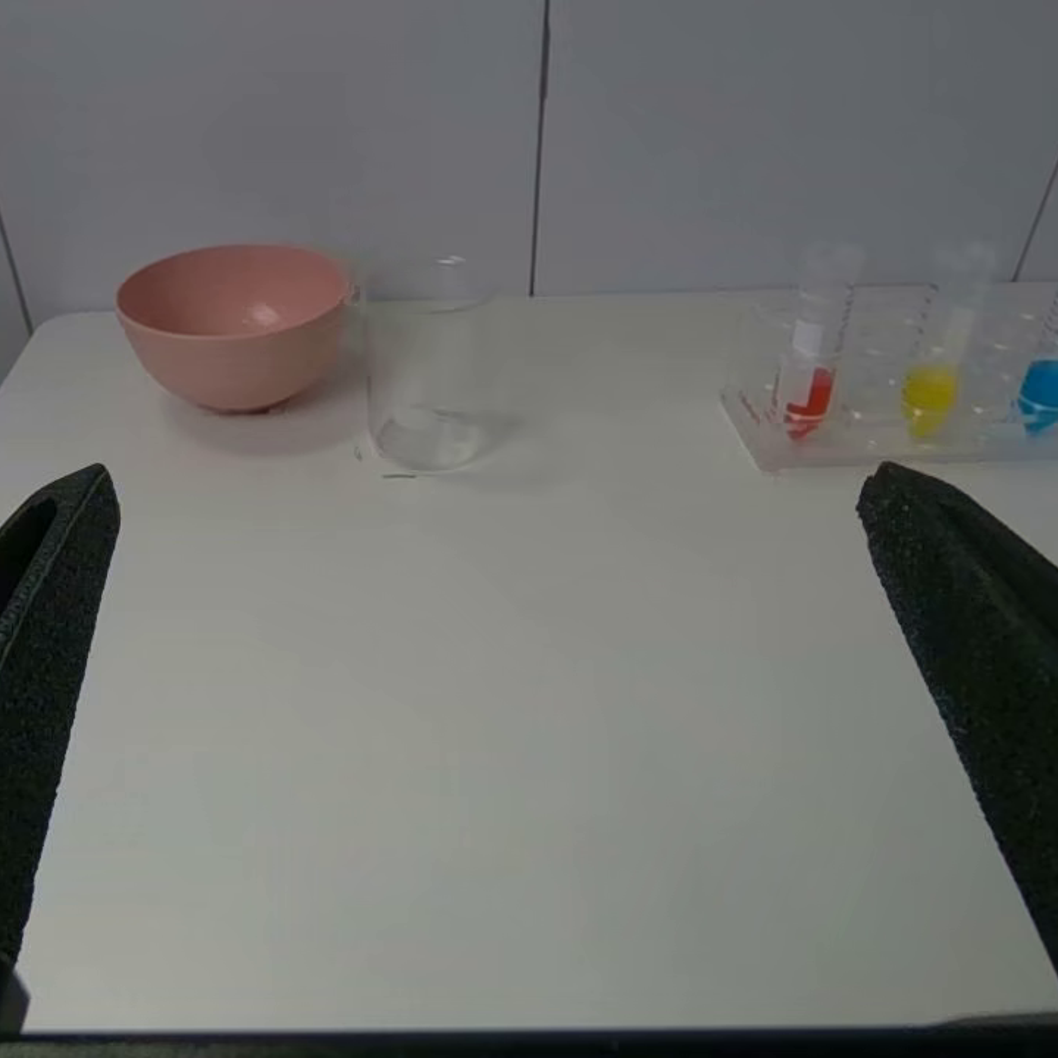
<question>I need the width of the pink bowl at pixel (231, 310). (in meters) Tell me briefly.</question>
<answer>The breadth of the pink bowl at pixel (231, 310) is about 0.128 m.</answer>
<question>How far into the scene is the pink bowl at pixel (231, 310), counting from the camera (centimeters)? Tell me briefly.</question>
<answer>From the viewpoint of this photo, the pink bowl at pixel (231, 310) is 66.1 cm away.</answer>
